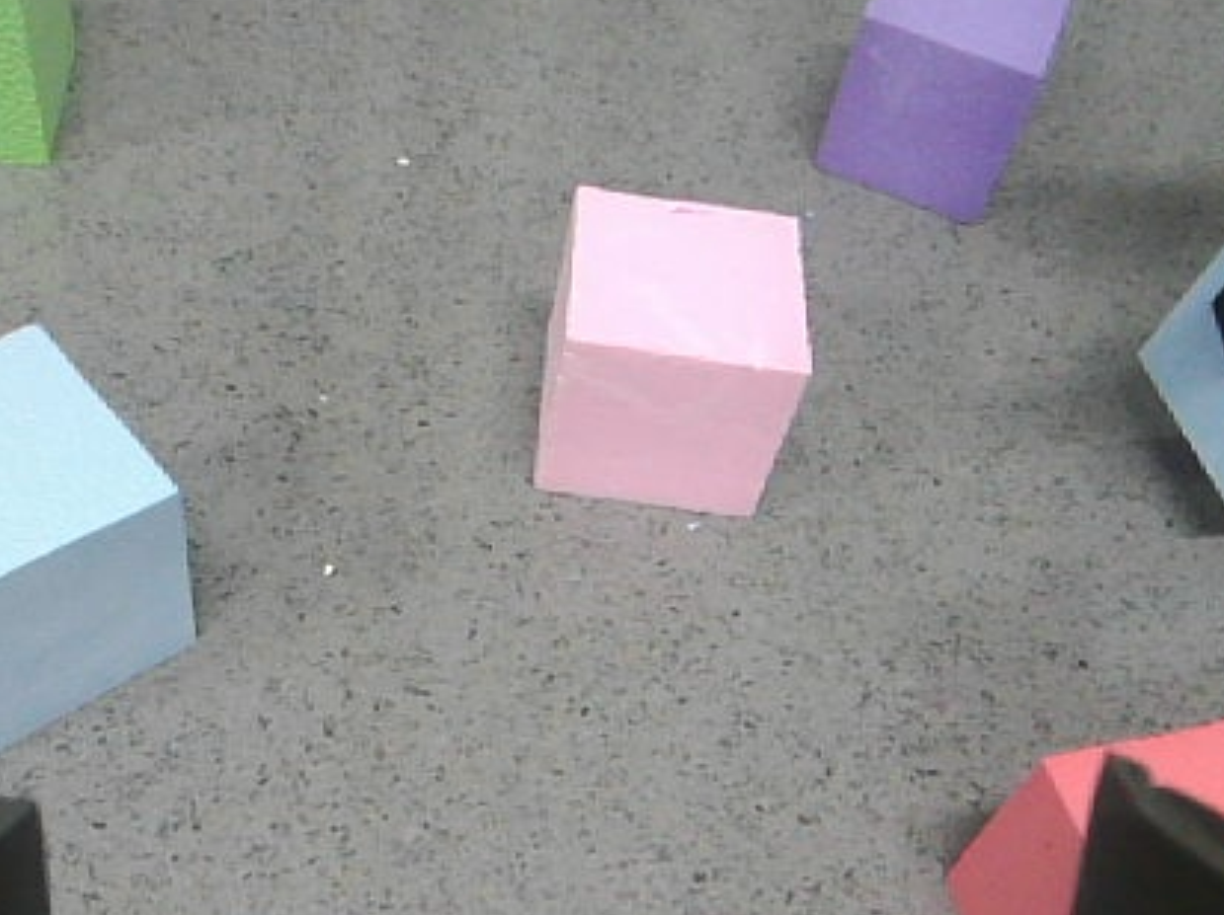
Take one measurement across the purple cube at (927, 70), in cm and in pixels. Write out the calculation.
Real span: about 5.8 cm
Endpoints: (857, 45), (1029, 108)
Span in pixels = sqrt((1029 - 857)^2 + (108 - 45)^2) = 183 px
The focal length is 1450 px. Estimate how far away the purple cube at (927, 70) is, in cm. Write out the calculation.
Distance from the camera = focal length * real span / span in pixels = 1450 * 5.8 / 183 = 46.0 cm
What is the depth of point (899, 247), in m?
0.489
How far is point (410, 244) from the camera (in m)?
0.456
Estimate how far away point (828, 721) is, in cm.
37.2
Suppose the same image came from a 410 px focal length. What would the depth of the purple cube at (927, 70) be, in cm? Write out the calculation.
Distance from the camera = focal length * real span / span in pixels = 410 * 5.8 / 183 = 13.0 cm
